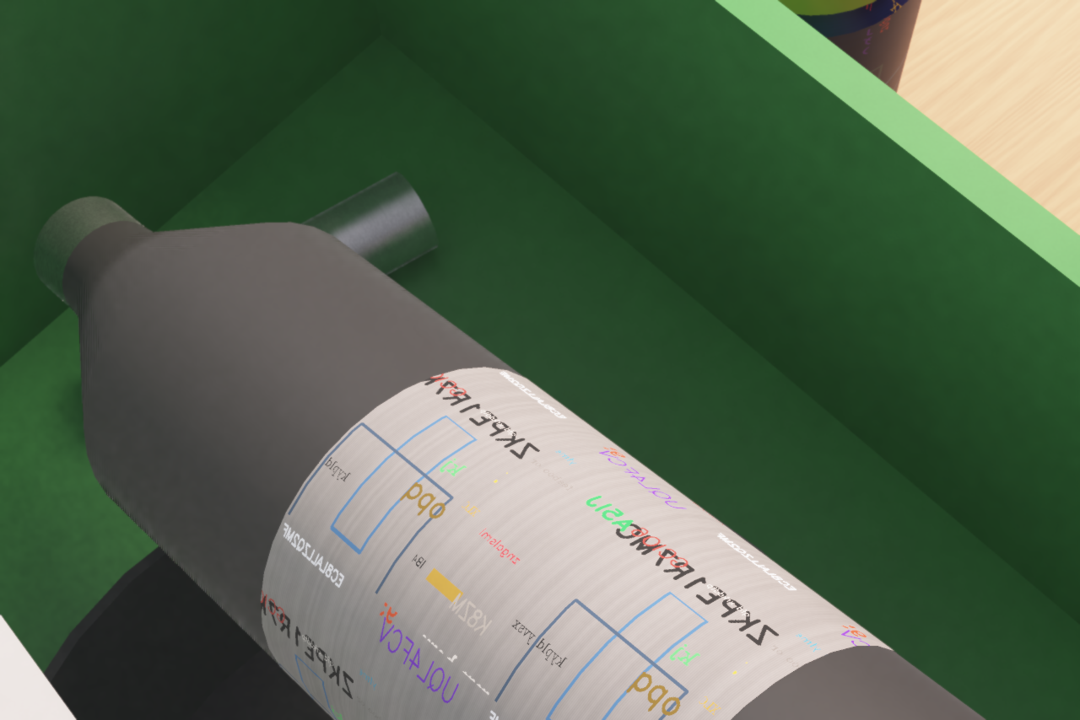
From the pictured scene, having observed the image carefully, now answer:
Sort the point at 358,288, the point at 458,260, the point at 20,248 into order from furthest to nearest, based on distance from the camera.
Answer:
the point at 458,260 → the point at 20,248 → the point at 358,288

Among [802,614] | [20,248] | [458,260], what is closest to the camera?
[802,614]

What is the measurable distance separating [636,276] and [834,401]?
0.077 m

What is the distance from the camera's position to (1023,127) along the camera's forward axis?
0.684m

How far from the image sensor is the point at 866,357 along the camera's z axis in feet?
1.941

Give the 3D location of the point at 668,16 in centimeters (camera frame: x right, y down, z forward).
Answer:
(3.3, -8.8, 53.1)

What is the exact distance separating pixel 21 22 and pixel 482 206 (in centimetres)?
18.0

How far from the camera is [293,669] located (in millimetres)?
463

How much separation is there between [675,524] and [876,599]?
0.209m

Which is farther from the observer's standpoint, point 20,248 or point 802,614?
point 20,248

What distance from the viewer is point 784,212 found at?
1.849 ft

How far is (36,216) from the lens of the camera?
611 mm

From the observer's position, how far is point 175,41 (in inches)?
23.80

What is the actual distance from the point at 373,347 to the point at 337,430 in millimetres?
26

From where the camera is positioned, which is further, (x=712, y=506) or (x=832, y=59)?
(x=712, y=506)

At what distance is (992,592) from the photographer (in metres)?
0.620

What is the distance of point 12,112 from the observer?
566mm

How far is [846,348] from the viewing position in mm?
598

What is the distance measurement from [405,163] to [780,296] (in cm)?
14.3

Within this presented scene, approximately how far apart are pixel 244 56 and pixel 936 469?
9.60 inches

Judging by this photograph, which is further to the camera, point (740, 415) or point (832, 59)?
point (740, 415)

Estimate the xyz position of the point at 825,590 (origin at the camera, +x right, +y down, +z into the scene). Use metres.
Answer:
(0.085, 0.069, 0.621)

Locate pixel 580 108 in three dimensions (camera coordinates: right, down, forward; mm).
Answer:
(12, -75, 617)
